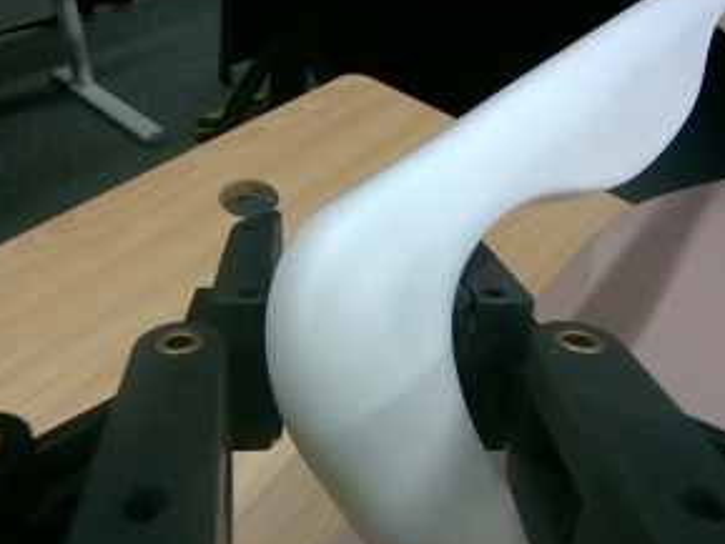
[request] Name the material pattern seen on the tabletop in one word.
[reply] Woodgrain
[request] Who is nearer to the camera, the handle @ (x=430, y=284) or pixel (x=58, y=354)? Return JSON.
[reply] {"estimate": "handle @ (x=430, y=284)"}
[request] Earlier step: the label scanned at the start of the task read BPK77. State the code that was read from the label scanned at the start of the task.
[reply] The label scanned at the start of the task read BPK77.
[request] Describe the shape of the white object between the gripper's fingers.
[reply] It is a smooth, curved shape with a bend and a wider, flared upper end.
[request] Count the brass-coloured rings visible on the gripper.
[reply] Two rings
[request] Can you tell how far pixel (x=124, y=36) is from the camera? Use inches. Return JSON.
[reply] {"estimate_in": 76.7}
